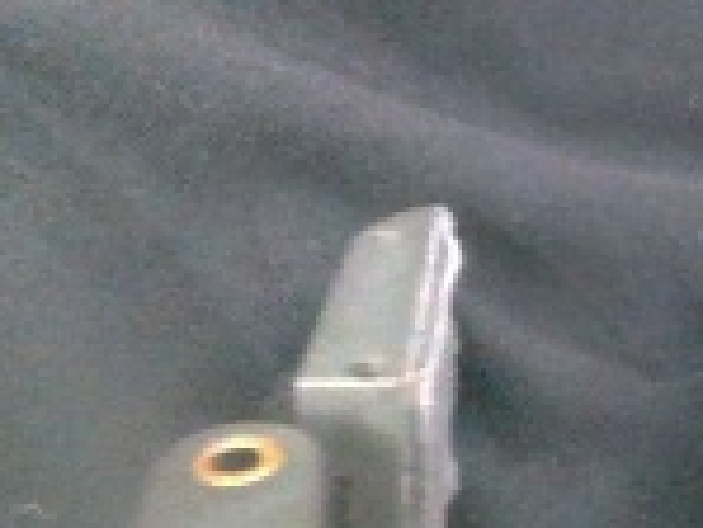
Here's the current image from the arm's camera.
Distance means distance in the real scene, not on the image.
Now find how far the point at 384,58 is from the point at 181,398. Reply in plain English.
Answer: About 45 millimeters, straight-line.
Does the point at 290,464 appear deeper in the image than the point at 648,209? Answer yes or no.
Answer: No
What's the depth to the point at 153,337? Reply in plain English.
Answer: It's 109 millimeters away.
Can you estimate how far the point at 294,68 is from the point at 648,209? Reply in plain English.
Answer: They're about 44 millimeters apart.
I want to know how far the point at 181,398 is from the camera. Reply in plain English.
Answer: Its depth is about 106 millimeters.
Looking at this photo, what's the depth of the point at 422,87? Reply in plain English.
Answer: I'd estimate 118 millimeters.
